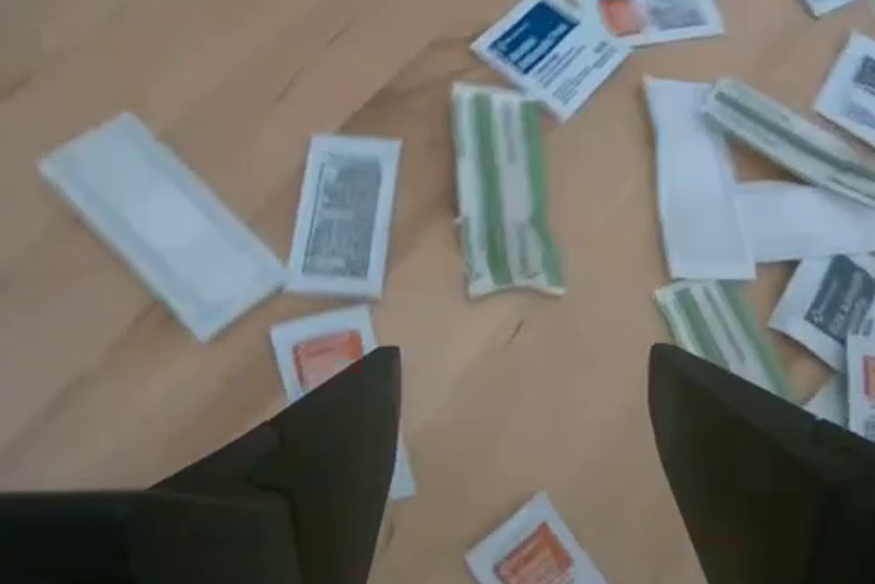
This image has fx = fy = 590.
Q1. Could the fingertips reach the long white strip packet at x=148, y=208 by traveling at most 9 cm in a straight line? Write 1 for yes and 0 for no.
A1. 0

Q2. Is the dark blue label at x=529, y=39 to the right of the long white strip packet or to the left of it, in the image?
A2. right

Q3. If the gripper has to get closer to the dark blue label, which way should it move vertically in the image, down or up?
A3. up

